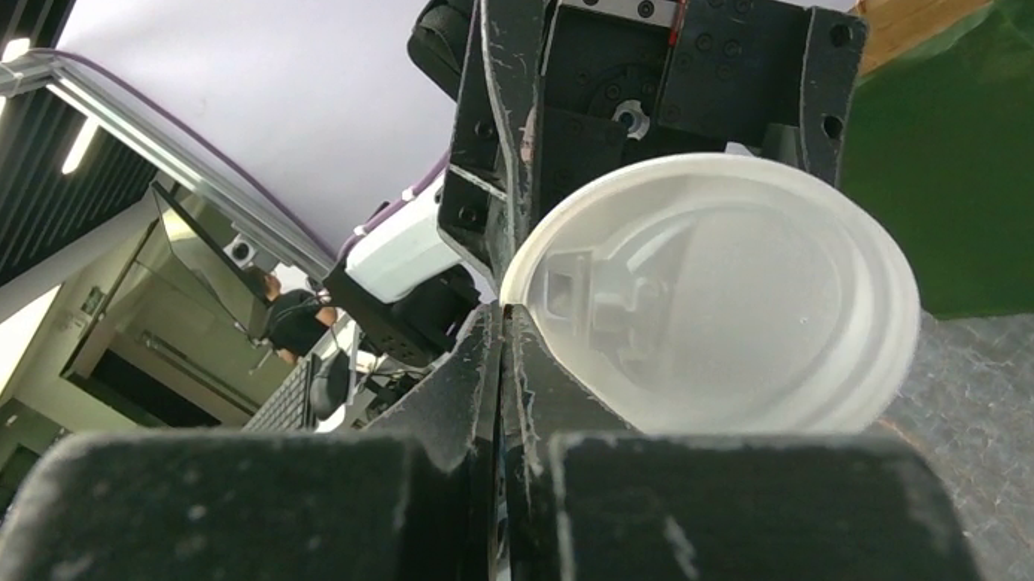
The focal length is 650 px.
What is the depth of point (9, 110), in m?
3.18
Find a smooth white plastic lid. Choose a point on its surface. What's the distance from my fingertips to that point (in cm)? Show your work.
Where the fingertips would meet: at (502, 316), depth ≈ 15.0 cm
Smooth white plastic lid: at (711, 282), depth ≈ 16.5 cm
Ahead = object depth - fingertip depth = 16.5 - 15.0 = 1.5 cm
Right of the fingertips ≈ 5.3 cm
Down from the fingertips ≈ -0.7 cm
Total distance = √(ahead² + right² + down²) = √(1.5² + 5.3² + (-0.7)²) = 5.6 cm
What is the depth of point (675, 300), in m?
0.17
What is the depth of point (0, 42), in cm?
261.3
